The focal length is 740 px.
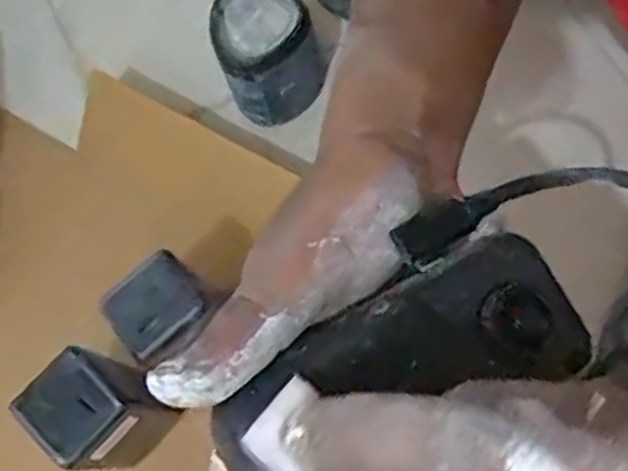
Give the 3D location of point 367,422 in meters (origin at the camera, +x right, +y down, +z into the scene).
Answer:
(0.011, 0.038, 0.157)

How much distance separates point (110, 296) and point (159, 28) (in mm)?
537

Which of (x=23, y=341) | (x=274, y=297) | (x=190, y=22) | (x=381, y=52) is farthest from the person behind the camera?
(x=190, y=22)

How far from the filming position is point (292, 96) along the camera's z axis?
0.590 meters

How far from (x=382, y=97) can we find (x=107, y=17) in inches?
26.88

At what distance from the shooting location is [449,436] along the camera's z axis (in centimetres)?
14.4

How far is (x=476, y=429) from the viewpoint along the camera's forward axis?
14.2 centimetres

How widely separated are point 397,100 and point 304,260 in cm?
9.2

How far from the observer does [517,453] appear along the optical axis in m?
0.137

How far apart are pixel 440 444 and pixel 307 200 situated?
0.096 m

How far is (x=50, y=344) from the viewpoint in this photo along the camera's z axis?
628 mm

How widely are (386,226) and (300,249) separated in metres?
0.028

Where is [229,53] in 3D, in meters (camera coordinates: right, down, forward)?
(-0.062, -0.137, 0.547)

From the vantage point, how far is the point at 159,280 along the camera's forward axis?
465mm

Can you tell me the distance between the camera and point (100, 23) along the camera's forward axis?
85.7 cm

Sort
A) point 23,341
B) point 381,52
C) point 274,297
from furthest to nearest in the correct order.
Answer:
point 23,341 → point 381,52 → point 274,297

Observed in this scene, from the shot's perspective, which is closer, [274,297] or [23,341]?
[274,297]

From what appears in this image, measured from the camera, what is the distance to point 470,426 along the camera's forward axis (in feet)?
0.470

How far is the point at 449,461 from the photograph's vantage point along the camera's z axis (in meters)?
0.142

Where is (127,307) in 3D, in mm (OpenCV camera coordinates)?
(-112, 42, 462)

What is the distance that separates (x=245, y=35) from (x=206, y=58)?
0.428m
